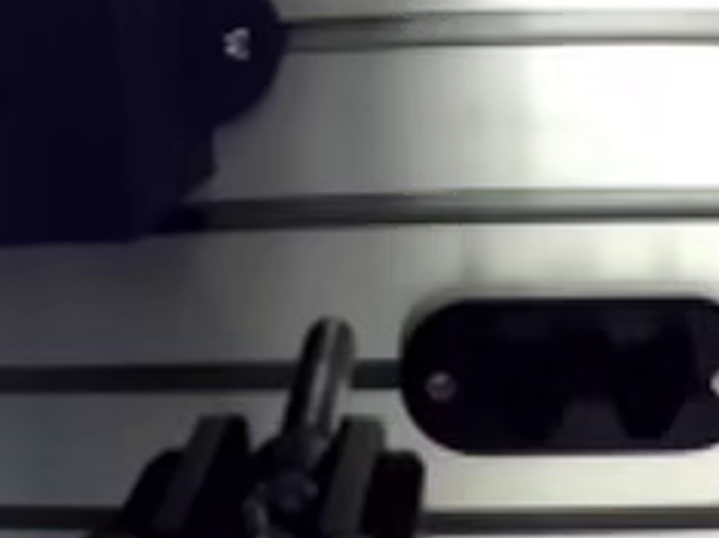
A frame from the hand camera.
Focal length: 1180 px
[request] So how far is the spot at pixel [567, 307] from the spot at pixel [227, 368] (m)? Number only.
[reply] 0.105
[request] So how far is the spot at pixel [708, 499] from the spot at pixel [368, 99] (m)? Number only.
[reply] 0.158
[request] So how far is the spot at pixel [41, 365] from the spot at pixel [136, 276] (m)? Number only.
[reply] 0.049
[request] Can you tell how far the spot at pixel [108, 469] is from the camera (m)? Number only.
[reply] 0.367
